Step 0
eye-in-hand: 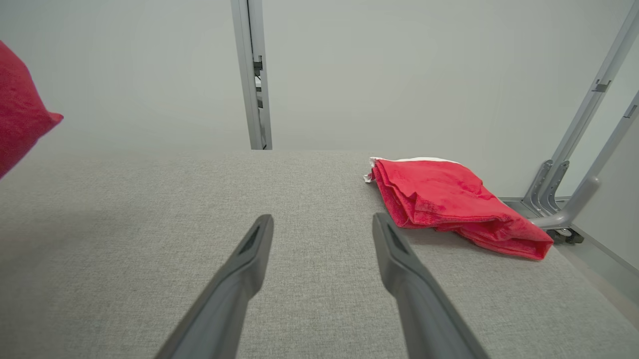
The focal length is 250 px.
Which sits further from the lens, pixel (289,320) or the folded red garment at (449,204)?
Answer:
the folded red garment at (449,204)
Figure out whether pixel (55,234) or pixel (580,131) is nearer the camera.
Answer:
pixel (55,234)
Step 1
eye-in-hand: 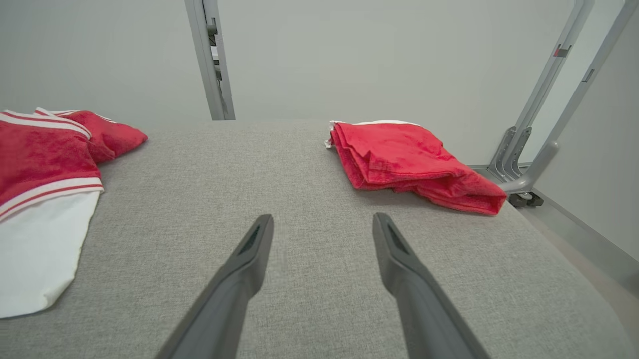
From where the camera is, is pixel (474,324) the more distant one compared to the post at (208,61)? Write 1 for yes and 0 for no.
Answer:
0
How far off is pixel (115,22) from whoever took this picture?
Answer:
41.9 cm
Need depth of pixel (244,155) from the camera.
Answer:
29.7 cm
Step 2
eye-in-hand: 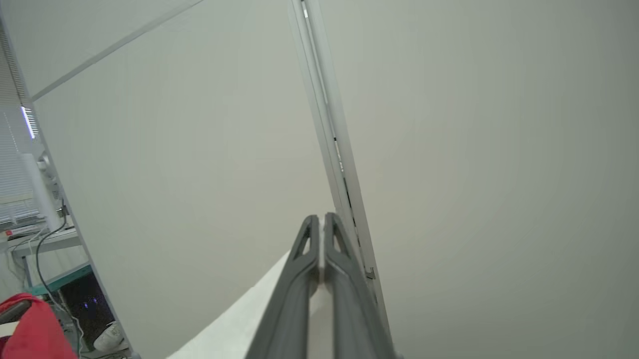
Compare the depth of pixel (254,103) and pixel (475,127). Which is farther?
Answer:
pixel (254,103)
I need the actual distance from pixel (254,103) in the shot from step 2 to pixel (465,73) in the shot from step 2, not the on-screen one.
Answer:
24.4 cm
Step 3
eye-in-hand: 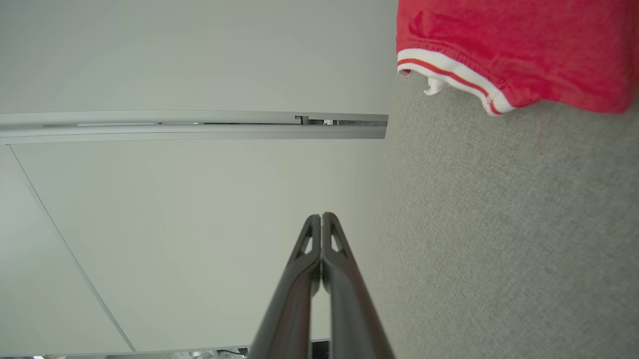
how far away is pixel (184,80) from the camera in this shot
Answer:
34.5 cm
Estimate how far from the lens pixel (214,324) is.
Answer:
61.6 cm
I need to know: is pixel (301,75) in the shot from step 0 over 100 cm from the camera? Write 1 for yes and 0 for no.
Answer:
0
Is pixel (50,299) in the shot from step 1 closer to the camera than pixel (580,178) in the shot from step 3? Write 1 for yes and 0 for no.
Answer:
0
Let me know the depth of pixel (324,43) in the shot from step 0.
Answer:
50.2 cm
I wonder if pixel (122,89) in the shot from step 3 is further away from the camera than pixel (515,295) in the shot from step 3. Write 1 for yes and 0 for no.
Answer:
1
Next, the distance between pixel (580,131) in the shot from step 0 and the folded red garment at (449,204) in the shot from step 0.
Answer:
82.1 cm
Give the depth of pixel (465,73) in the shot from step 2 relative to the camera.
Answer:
24.4 cm
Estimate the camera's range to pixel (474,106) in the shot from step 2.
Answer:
24.6 cm
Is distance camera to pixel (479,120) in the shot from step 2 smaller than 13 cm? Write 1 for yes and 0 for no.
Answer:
0
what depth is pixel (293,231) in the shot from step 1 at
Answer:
21.6 cm
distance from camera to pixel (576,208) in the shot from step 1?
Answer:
69.2 cm
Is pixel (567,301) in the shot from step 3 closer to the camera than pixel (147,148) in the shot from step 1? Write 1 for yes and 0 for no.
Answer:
1
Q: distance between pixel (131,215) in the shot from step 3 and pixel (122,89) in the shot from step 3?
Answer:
23.0 cm
